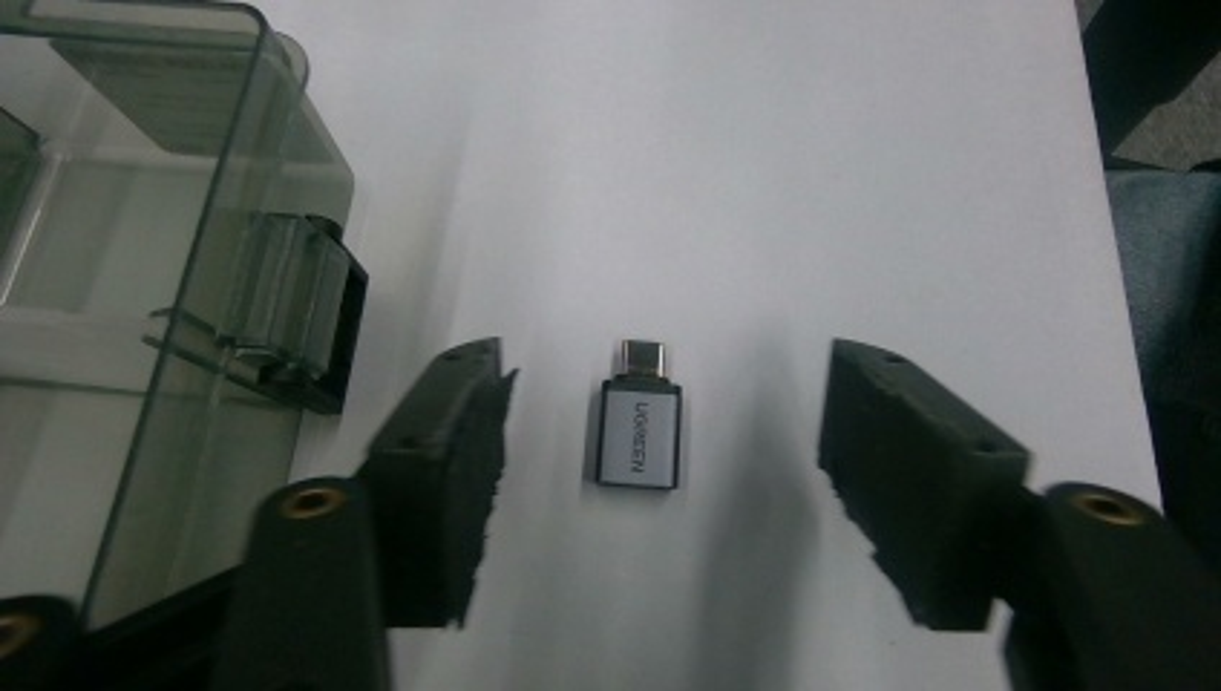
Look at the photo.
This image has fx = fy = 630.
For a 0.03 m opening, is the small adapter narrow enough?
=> yes
